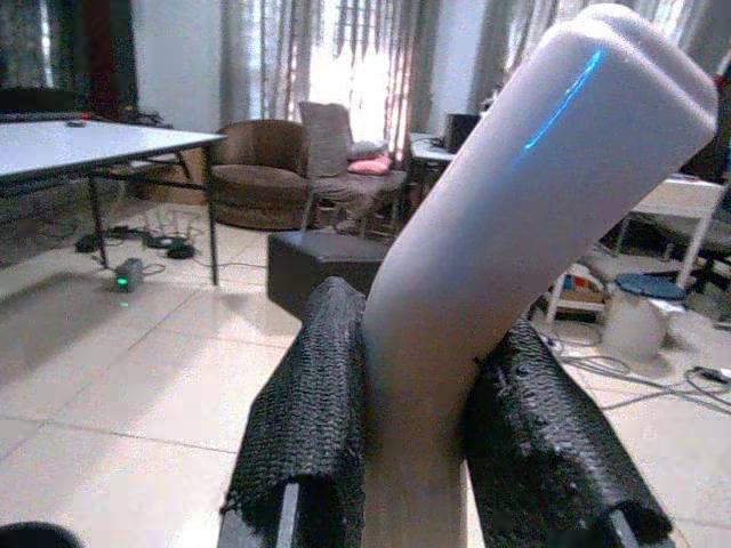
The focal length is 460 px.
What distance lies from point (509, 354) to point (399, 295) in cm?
1.9

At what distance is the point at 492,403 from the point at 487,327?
0.011m

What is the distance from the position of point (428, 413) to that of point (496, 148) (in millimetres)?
41

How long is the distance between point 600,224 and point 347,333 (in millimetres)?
41

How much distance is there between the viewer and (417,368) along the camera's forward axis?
70 millimetres

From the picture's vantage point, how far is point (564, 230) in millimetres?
63

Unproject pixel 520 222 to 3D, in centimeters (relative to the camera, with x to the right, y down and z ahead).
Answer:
(2.1, -0.6, 6.2)

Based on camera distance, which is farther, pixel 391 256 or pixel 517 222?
pixel 391 256

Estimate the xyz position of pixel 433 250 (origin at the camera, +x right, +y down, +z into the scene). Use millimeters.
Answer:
(10, -3, 69)

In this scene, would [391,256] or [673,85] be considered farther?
[391,256]

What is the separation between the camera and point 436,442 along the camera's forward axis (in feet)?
0.249

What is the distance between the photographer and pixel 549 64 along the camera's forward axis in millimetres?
63

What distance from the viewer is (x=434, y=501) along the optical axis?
0.272 ft

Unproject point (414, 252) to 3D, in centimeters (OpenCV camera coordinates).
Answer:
(0.7, -0.3, 7.2)

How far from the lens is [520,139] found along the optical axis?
6.3 cm

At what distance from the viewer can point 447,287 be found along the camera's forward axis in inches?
2.64

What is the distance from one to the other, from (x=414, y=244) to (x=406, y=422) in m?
0.029

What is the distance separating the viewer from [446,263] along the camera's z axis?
0.067 m

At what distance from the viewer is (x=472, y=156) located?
68 millimetres

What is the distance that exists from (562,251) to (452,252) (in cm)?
1.5
